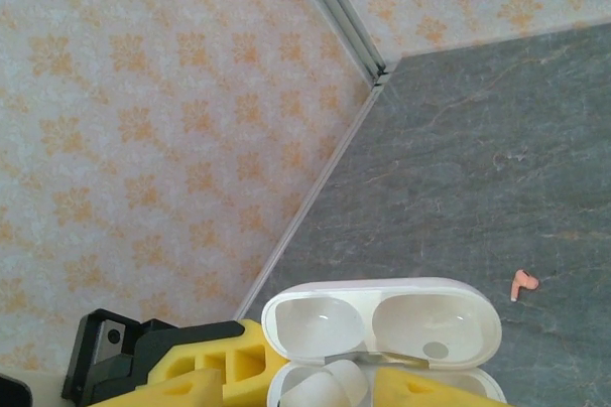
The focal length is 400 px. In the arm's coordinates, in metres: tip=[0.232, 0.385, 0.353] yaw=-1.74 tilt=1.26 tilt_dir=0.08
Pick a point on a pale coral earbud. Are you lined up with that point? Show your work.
Pale coral earbud: pixel (522, 279)
Where the gripper would land if lowered vertically: (323, 398)
Offset right in the image ≈ 0.041 m
Offset up in the image ≈ 0.191 m
Image right, in the arm's axes = (cos(yaw), sin(yaw)) = (cos(-1.74), sin(-1.74)) = (-0.168, -0.986)
Image up, in the arm's axes = (-sin(yaw), cos(yaw)) = (0.986, -0.168)
Move = offset right · image right + offset up · image up = 0.041 · (-0.168, -0.986) + 0.191 · (0.986, -0.168) = (0.181, -0.073) m
Goal = tip + move = (0.232, 0.385) + (0.181, -0.073) = (0.413, 0.312) m
Length of the move = √(0.181² + (-0.073)²) = 0.195 m
Lined up (within 0.02 m)? 0.195 ≥ 0.02, so no
